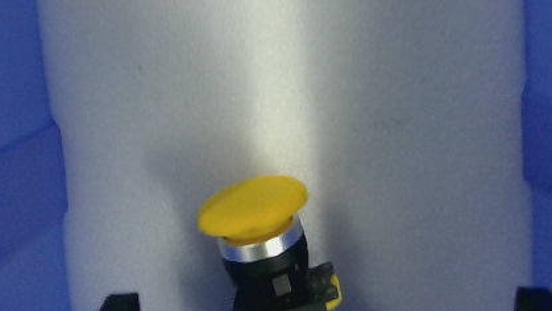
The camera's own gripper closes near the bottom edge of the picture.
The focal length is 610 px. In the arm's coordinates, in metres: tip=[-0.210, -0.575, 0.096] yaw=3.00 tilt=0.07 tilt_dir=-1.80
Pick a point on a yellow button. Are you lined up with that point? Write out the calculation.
Yellow button: at (257, 216)
Going straight down, the gripper lands at: (310, 230)
Offset right in the image ≈ -0.018 m
Offset up in the image ≈ 0.013 m
Image right, in the arm's axes = (cos(yaw), sin(yaw)) = (cos(3.00), sin(3.00)) = (-0.990, 0.141)
Image up, in the arm's axes = (-sin(yaw), cos(yaw)) = (-0.141, -0.990)
Move = offset right × image right + offset up × image up = -0.018 × (-0.990, 0.141) + 0.013 × (-0.141, -0.990) = (0.016, -0.015) m
New position = tip + move = (-0.210, -0.575) + (0.016, -0.015) = (-0.194, -0.590) m
Distance to move = √(0.016² + (-0.015)²) = 0.022 m
Lined up (within 0.02 m)? 0.022 ≥ 0.02, so no
